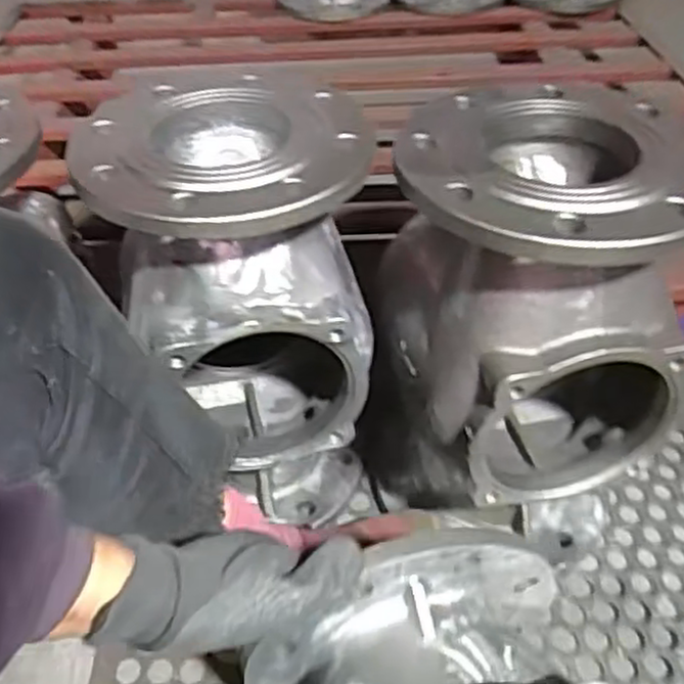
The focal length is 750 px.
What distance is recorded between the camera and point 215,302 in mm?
524

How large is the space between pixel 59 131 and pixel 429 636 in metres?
0.972

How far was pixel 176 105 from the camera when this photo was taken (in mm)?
572

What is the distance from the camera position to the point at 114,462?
43.7cm

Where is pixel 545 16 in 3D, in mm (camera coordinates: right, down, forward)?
(374, -602, 1405)

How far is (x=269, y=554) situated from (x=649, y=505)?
0.469m

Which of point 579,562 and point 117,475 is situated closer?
point 117,475

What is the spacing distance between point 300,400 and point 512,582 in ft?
0.885

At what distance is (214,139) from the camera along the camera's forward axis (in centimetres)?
58.3

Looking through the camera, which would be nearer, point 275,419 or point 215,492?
point 215,492

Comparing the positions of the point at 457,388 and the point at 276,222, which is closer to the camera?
the point at 276,222

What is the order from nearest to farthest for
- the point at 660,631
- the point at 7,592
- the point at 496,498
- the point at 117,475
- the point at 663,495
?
the point at 7,592, the point at 117,475, the point at 496,498, the point at 660,631, the point at 663,495

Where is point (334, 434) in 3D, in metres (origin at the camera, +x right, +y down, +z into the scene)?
(-0.007, 0.076, 0.625)

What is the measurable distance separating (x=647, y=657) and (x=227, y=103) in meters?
0.554

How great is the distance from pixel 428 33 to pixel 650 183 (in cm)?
107.3

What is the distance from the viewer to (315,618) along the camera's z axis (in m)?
0.460

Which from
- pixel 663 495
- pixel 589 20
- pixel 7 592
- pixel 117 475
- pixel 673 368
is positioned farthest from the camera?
pixel 589 20

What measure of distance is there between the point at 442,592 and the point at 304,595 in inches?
4.33

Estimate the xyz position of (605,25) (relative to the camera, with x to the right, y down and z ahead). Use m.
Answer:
(0.469, -0.568, 1.368)

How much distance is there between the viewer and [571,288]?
497 mm

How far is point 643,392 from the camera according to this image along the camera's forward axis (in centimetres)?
64.6

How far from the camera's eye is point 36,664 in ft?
1.991

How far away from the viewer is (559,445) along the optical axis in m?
0.659
